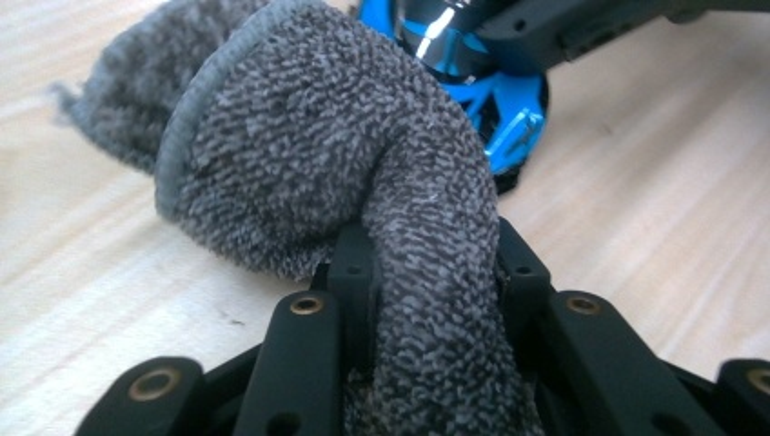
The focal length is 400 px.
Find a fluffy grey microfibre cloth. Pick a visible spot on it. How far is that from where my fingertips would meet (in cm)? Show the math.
Where the fingertips would meet: at (419, 244), depth ≈ 11.4 cm
Fluffy grey microfibre cloth: at (318, 138), depth ≈ 7.4 cm
Forward = object depth − fingertip depth = 7.4 − 11.4 = -4.0 cm
Right of the fingertips ≈ -2.2 cm
Down from the fingertips ≈ -2.2 cm
Straight-line distance = √(forward² + right² + down²) = √((-4.0)² + (-2.2)² + (-2.2)²) = 5.1 cm
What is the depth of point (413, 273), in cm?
6.9
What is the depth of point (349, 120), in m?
0.075
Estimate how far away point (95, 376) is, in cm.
10.1
